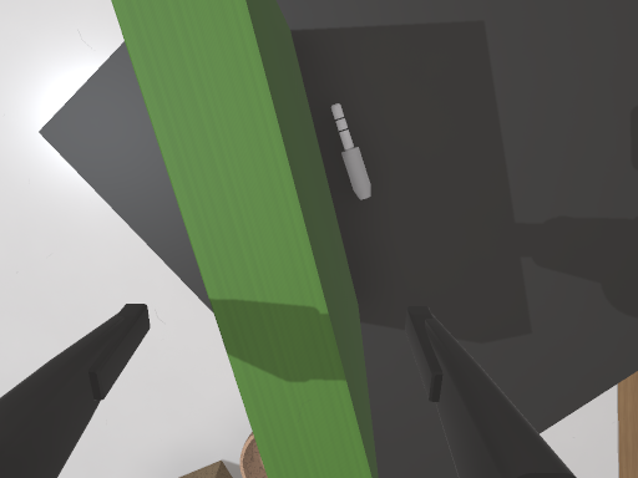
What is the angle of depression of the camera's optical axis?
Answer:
76 deg
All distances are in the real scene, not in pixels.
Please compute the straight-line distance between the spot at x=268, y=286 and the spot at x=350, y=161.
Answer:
6.9 inches
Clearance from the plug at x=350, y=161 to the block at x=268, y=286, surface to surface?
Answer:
0.5 inches
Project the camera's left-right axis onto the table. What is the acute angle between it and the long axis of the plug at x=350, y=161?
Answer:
71 deg
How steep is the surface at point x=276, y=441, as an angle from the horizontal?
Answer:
0 deg
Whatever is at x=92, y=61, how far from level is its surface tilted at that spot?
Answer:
1 deg
